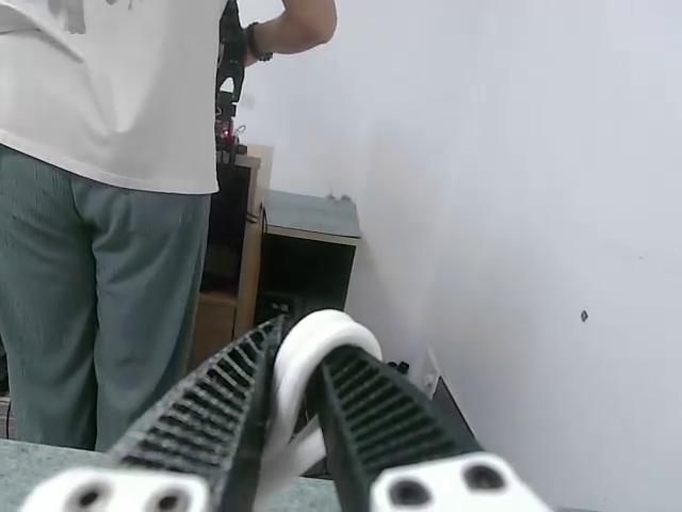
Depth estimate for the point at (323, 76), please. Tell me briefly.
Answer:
The depth of the point at (323, 76) is 60.1 in.
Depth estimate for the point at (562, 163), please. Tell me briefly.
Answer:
The depth of the point at (562, 163) is 35.2 in.
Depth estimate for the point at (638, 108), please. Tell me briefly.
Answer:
The depth of the point at (638, 108) is 28.2 in.
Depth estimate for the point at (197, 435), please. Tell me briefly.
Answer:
The depth of the point at (197, 435) is 3.5 in.
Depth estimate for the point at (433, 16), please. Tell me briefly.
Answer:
The depth of the point at (433, 16) is 57.0 in.
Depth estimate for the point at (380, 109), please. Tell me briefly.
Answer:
The depth of the point at (380, 109) is 60.2 in.
